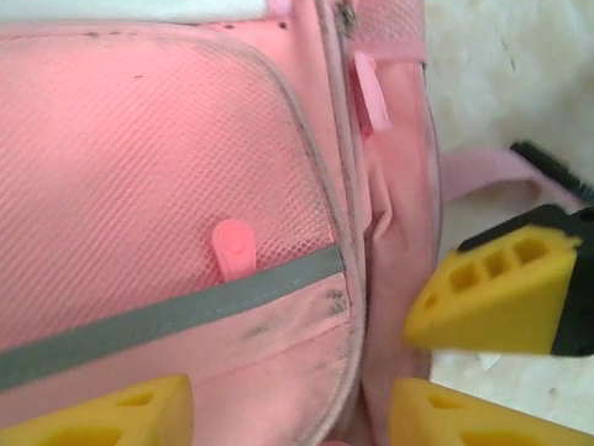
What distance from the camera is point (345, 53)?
19.2cm

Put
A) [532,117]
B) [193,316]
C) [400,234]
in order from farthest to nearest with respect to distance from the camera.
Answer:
1. [532,117]
2. [400,234]
3. [193,316]

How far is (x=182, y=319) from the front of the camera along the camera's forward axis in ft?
0.431

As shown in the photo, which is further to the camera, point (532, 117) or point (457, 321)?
point (532, 117)

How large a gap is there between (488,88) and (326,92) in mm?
156

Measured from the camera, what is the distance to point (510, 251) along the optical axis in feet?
0.563

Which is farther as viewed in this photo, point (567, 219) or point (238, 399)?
point (567, 219)

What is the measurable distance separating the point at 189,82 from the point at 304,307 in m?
0.080

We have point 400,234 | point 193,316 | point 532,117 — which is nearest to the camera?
point 193,316

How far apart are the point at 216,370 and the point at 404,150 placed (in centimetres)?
11.8

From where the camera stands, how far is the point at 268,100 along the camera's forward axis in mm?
166

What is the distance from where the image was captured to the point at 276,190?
15.7 centimetres

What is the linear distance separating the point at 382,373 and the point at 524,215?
7.9cm

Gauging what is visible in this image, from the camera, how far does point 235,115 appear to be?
158 millimetres

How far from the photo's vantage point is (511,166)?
0.912 feet

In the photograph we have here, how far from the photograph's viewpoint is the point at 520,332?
0.583 feet

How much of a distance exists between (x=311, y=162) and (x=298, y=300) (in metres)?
0.049

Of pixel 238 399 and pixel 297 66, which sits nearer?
pixel 238 399

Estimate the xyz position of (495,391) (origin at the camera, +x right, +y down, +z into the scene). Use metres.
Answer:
(0.102, 0.086, 0.250)

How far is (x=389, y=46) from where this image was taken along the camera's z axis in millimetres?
204

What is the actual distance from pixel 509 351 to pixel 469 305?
34 millimetres

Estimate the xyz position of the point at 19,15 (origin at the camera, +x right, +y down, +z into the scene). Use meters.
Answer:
(-0.082, -0.062, 0.141)

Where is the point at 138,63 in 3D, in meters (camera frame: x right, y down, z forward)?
(-0.050, -0.050, 0.151)
